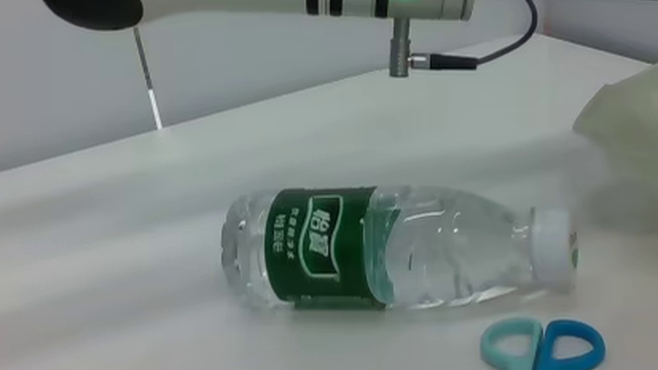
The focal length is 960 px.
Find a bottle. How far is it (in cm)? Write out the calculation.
Pixel: (386, 246)
Edges: (223, 247), (575, 247)
Size in pixels = 575 - 223 = 352 px
Physical size ~ 18.4 cm
Distance from the camera = focal length * physical size / size in pixels = 960 * 18.4 / 352 = 50.2 cm
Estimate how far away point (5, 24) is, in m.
0.84
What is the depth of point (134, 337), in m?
0.52
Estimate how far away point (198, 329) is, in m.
0.51
